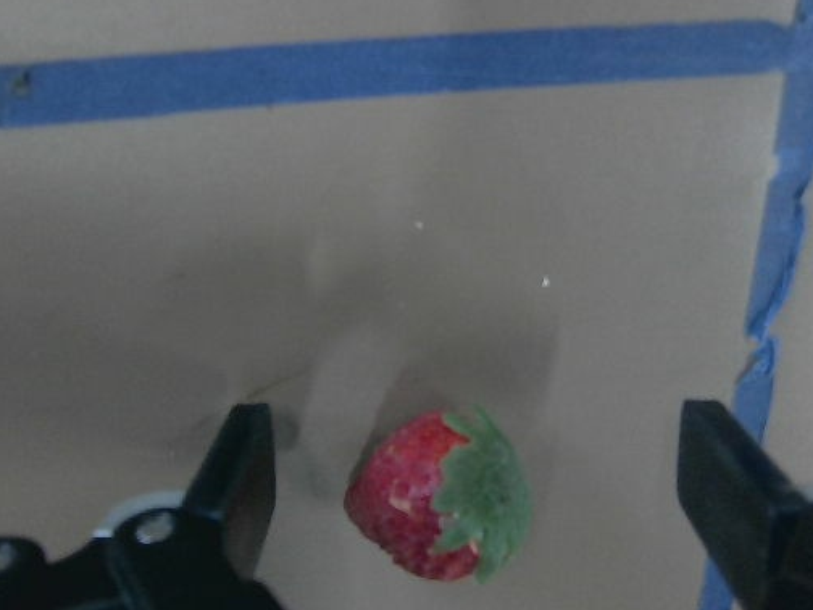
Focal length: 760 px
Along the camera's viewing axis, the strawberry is 0.13 metres out.
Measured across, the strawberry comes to 0.03 metres.
